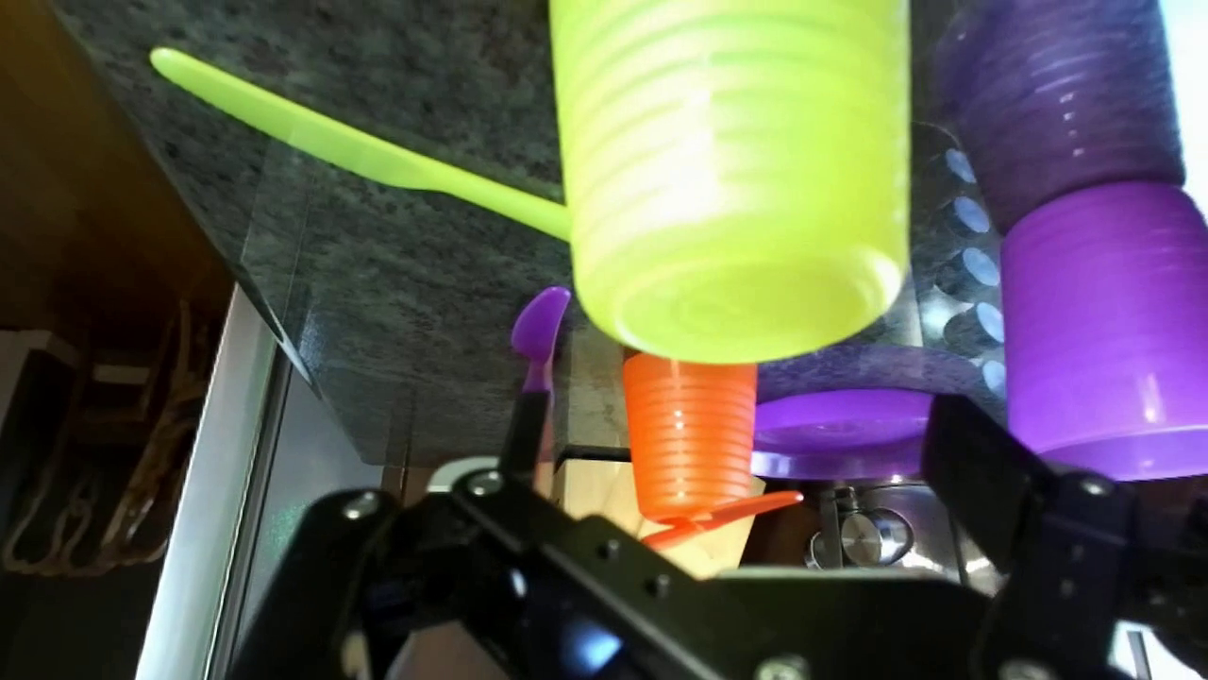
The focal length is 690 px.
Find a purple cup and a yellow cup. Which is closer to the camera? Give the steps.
Purple cup: at (1105, 253), depth ≈ 20.9 cm
Yellow cup: at (736, 97), depth ≈ 10.1 cm
Compare the depths: 10.1 < 20.9
Closer: yellow cup
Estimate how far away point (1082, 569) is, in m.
0.088
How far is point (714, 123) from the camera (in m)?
0.101
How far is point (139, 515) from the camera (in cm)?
265.1
